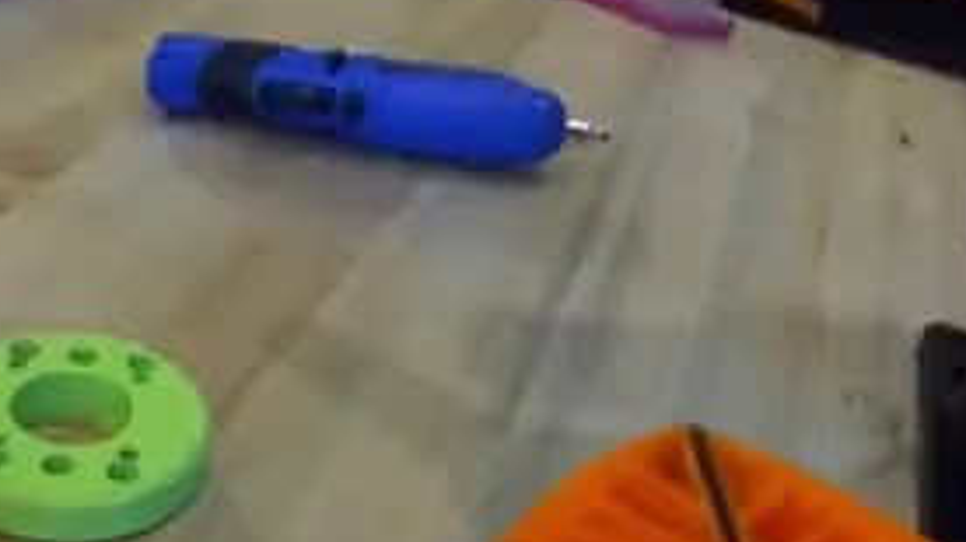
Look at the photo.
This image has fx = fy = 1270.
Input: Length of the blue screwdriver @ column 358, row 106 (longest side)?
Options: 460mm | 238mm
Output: 238mm
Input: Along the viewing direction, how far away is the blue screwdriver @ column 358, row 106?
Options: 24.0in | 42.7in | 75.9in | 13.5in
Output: 24.0in
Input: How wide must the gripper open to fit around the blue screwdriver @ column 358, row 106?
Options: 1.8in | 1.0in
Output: 1.8in
